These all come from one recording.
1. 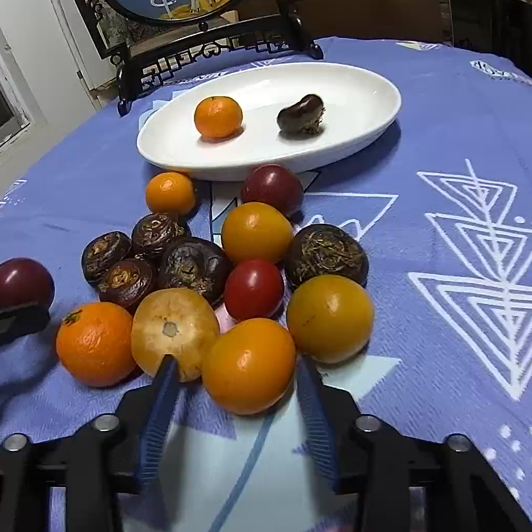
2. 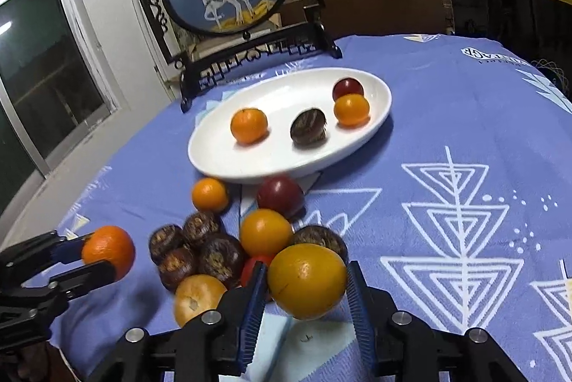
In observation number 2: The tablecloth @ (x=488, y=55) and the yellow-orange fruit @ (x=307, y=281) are 58.0 cm apart.
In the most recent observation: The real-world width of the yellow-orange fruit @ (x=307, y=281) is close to 3.7 cm.
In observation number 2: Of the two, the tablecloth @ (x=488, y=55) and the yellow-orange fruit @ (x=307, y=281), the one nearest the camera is the yellow-orange fruit.
